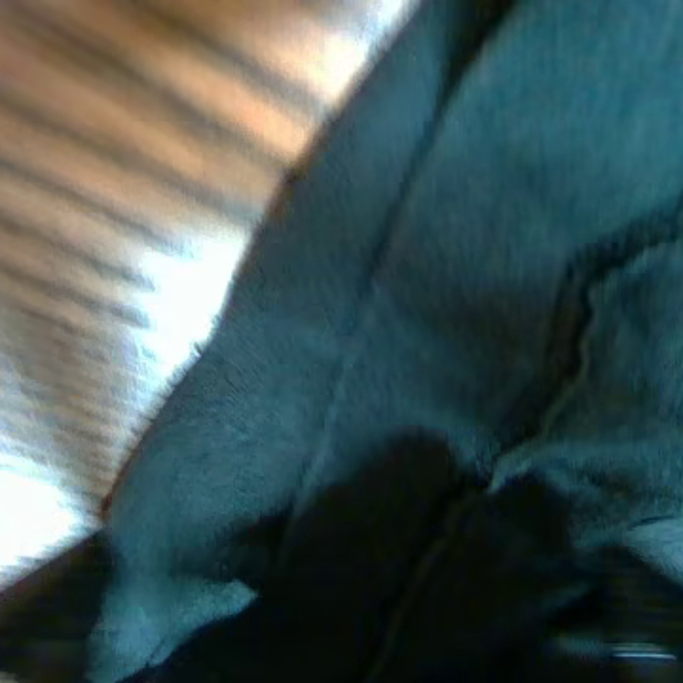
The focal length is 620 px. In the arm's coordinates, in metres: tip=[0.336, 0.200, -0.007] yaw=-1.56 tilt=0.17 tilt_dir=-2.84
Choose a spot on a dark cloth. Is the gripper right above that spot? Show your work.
Dark cloth: at (592, 321)
Going straight down, the gripper lands at: (350, 559)
Error right in the image ≈ 0.028 m
Error up in the image ≈ 0.044 m
Image right, in the arm's axes = (cos(yaw), sin(yaw)) = (cos(-1.56), sin(-1.56)) = (0.011, -1.000)
Image up, in the arm's axes = (-sin(yaw), cos(yaw)) = (1.000, 0.011)
Move = error right * image right + error up * image up = 0.028 * (0.011, -1.000) + 0.044 * (1.000, 0.011) = (0.044, -0.028) m
New position = tip + move = (0.336, 0.200) + (0.044, -0.028) = (0.380, 0.172) m
Length of the move = sqrt(0.044^2 + (-0.028)^2) = 0.052 m
Lined up (within 0.02 m)? 0.052 >= 0.02, so no
